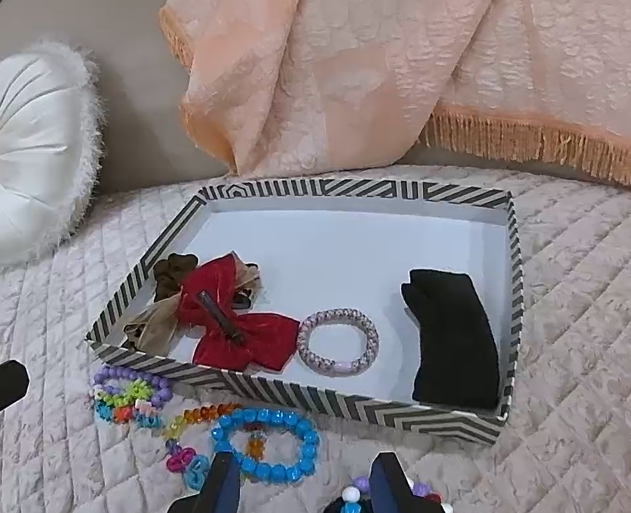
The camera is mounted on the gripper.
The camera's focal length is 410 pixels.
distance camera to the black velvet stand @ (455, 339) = 24 cm
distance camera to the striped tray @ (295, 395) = 24 cm
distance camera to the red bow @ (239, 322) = 30 cm
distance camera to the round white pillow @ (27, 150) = 48 cm
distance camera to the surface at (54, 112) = 48 cm
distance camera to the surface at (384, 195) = 39 cm
